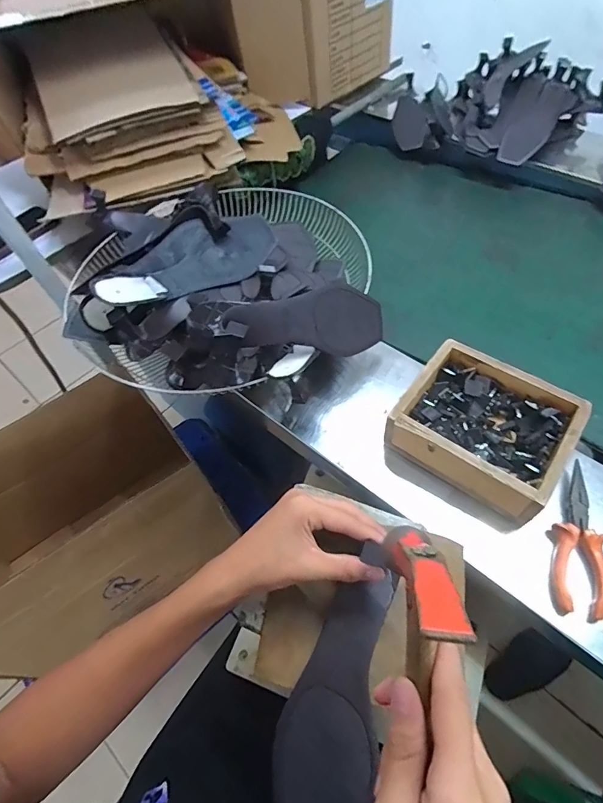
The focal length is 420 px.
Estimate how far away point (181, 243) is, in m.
0.49
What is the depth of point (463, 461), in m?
0.46
